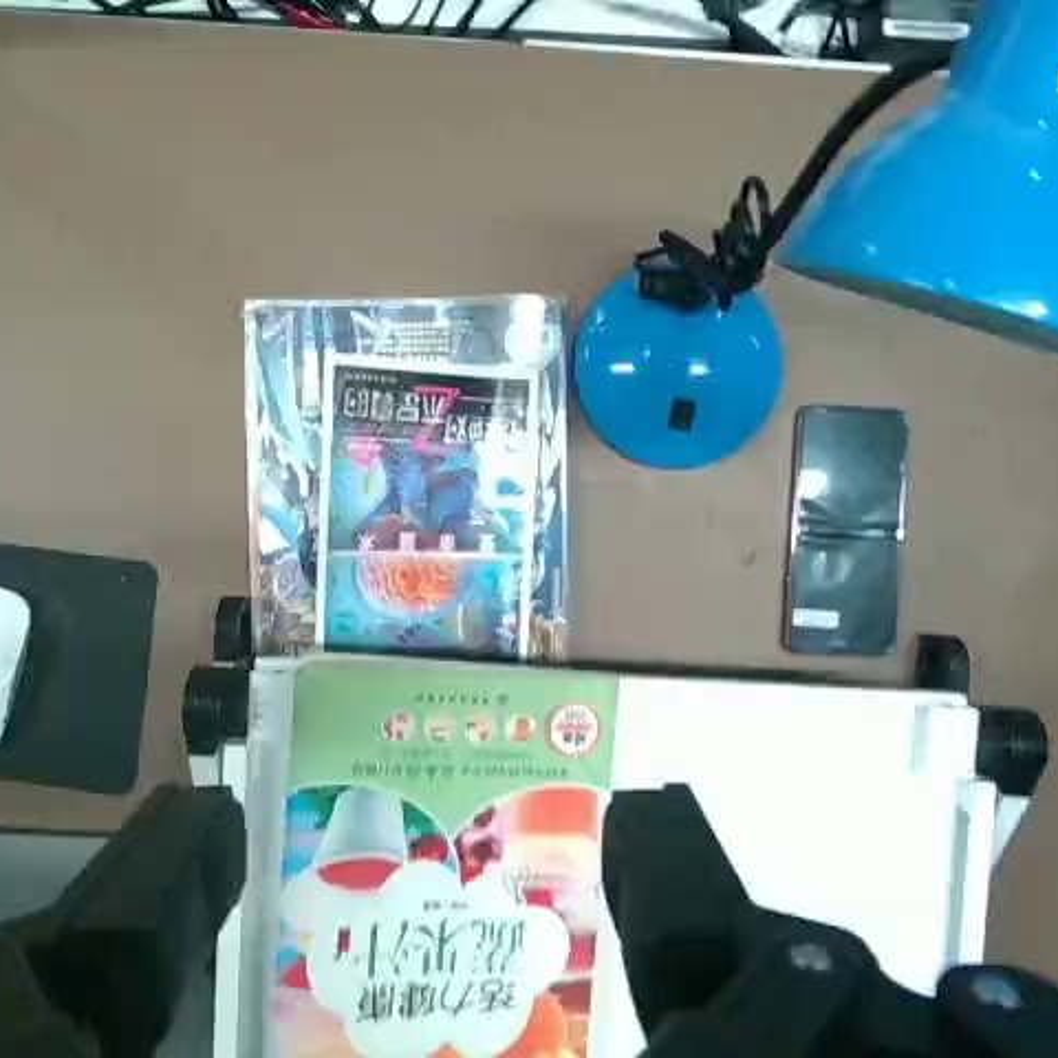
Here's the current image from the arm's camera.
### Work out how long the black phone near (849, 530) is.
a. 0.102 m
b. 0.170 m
b.

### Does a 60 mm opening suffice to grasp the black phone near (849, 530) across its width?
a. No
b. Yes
a.

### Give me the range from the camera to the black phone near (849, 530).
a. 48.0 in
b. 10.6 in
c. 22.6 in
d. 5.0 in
c.

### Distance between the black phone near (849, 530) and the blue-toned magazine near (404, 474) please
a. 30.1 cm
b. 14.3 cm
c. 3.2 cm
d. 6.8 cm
a.

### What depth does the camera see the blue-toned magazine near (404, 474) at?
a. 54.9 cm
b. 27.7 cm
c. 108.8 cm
a.

